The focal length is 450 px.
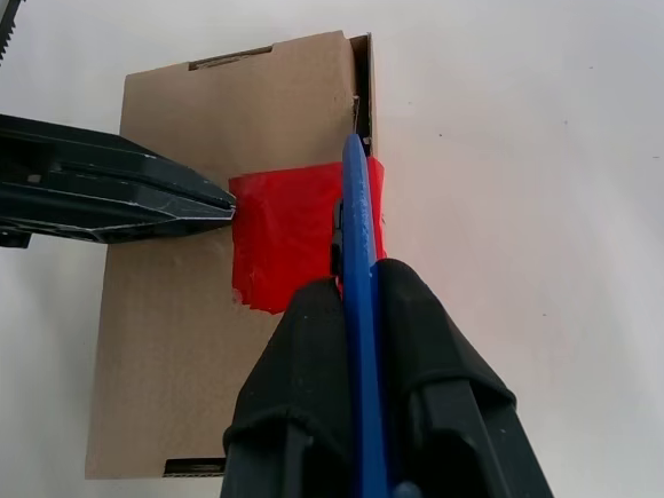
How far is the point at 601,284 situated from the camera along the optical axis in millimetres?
187

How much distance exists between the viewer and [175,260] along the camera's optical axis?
0.14 meters

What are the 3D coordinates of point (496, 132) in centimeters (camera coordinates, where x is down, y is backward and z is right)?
(-5.7, -21.6, 7.9)

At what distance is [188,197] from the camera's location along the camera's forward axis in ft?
0.43

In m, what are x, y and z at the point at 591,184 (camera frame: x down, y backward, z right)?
(-0.029, -0.199, 0.117)

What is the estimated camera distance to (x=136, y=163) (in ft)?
0.42

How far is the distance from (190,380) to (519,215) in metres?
0.15

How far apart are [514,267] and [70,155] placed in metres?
0.17

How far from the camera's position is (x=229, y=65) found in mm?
161

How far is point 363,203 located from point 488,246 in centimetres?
12.5

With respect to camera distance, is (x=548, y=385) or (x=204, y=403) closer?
(x=204, y=403)

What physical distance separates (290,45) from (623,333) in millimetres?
173

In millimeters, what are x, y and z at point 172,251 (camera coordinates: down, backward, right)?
(1, -145, -52)

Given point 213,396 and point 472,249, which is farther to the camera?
point 472,249

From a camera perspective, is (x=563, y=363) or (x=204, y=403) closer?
(x=204, y=403)

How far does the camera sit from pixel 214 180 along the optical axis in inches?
5.94

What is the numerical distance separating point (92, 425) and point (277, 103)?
11.7 centimetres

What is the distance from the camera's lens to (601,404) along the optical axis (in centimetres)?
17.7

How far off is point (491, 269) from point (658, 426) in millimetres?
87

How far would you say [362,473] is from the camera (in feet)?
0.19

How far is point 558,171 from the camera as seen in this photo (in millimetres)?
204
